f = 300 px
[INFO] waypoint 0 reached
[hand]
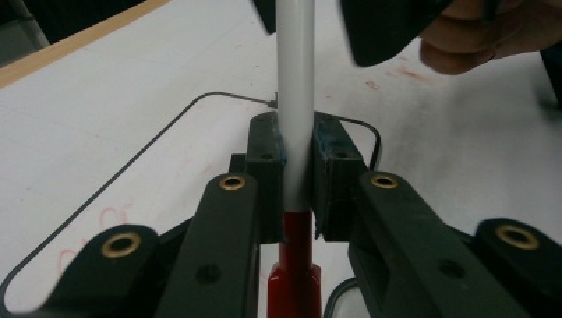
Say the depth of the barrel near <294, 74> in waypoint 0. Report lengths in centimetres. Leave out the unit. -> 8.5
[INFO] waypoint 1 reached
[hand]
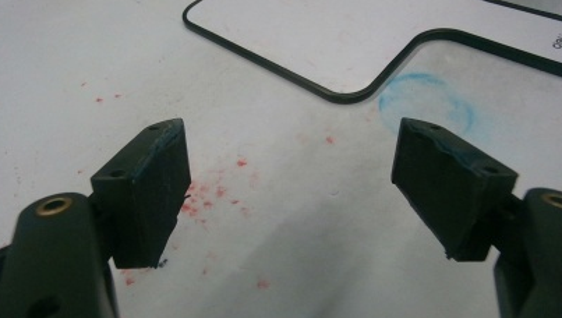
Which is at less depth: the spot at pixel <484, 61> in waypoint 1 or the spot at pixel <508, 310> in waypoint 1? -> spot at pixel <508, 310> in waypoint 1
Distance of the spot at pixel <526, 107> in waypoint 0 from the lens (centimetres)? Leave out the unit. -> 25.4
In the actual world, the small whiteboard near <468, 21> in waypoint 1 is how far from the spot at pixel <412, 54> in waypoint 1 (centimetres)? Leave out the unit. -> 4.3
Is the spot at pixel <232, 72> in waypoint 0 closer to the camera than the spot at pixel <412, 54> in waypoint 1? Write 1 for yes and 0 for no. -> 0
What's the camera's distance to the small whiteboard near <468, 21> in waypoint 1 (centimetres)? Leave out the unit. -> 18.4
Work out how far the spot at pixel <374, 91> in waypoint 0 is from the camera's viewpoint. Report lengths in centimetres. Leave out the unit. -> 27.6
